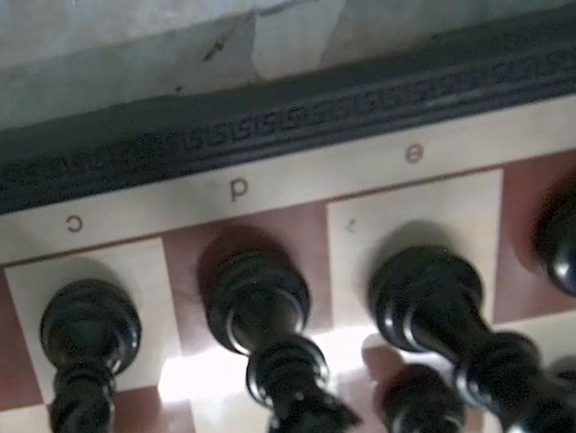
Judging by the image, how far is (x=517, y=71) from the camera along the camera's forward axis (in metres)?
0.107

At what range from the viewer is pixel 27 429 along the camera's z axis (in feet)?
0.343

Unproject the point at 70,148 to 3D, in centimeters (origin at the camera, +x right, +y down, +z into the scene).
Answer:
(-3.8, -1.1, 9.0)

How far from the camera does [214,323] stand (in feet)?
0.329

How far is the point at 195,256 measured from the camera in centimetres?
10.2

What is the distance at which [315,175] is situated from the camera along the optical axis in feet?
0.340

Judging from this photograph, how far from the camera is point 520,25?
112 millimetres

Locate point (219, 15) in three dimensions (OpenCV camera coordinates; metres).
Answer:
(-0.014, -0.035, 0.105)

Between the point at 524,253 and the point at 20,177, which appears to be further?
the point at 524,253

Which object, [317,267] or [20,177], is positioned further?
[317,267]

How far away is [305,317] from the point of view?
0.103 meters

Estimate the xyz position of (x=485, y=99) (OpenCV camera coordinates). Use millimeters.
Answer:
(31, -18, 108)

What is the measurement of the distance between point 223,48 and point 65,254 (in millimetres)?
48

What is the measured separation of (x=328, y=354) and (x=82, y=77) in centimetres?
7.2

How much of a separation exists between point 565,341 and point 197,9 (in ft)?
0.318

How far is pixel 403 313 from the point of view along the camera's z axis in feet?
0.349

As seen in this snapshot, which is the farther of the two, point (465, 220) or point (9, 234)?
point (465, 220)

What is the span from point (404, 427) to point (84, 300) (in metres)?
0.071

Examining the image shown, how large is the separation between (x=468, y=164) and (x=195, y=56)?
2.08 inches

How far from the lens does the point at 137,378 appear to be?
107mm

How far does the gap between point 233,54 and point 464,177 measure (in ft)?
0.154
